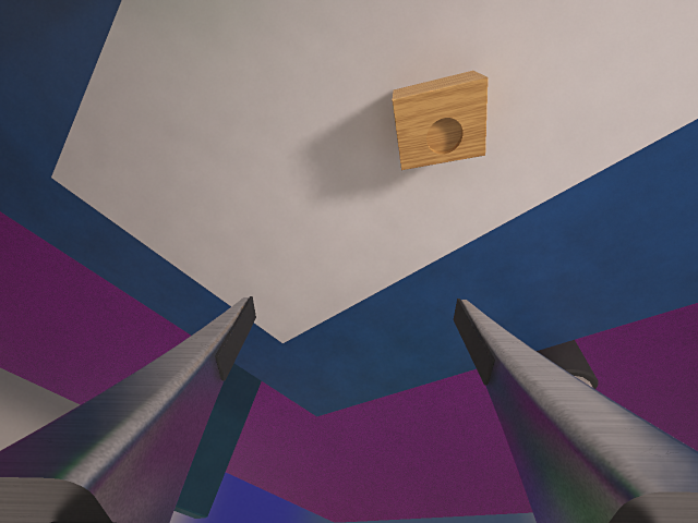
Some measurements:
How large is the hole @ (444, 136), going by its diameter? ~1.1 inches.
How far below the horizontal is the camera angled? ~52°.
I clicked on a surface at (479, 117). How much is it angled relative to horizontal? ~0°.
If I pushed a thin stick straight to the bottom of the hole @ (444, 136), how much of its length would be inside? ~0.3 inches.
